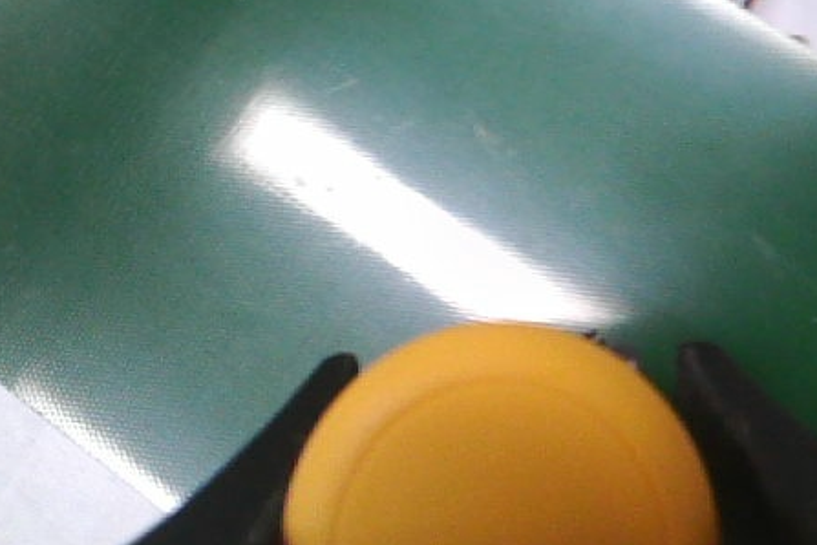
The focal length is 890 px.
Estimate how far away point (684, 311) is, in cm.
17.5
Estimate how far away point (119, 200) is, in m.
0.188
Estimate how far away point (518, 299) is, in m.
0.178
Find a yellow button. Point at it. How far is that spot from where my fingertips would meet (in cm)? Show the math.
Where the fingertips would meet: pixel (528, 420), depth ~ 11.7 cm
Yellow button: pixel (499, 483), depth ~ 7.7 cm
Forward = object depth - fingertip depth = 7.7 - 11.7 = -4.0 cm
Right of the fingertips ~ -0.3 cm
Down from the fingertips ~ -0.5 cm
Total distance = sqrt(forward**2 + right**2 + down**2) = sqrt((-4.0)**2 + (-0.3)**2 + (-0.5)**2) = 4.0 cm
